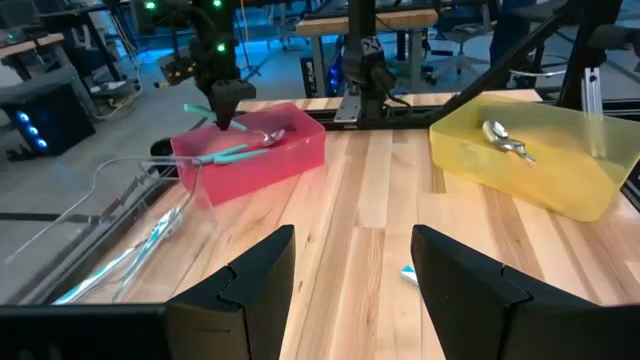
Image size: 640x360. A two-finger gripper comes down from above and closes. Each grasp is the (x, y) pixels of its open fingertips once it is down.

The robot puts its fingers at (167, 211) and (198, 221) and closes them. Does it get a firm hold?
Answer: No

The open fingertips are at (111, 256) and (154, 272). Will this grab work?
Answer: Yes

